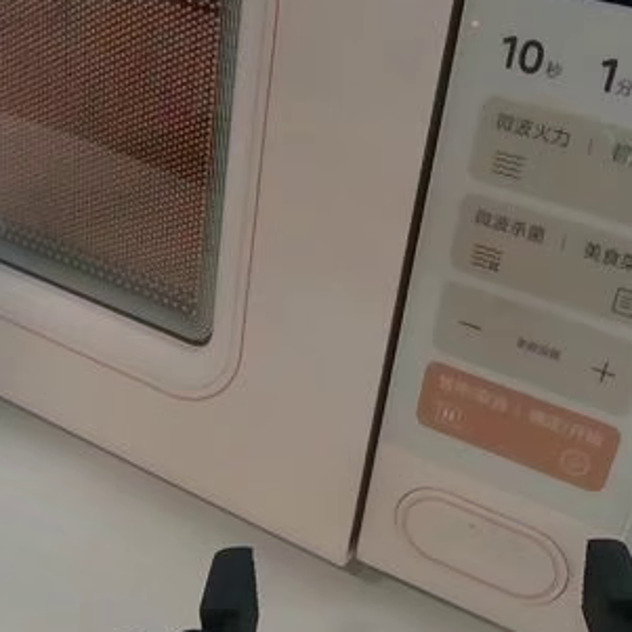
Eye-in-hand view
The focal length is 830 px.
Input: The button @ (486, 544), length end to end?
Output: around 2.3 in
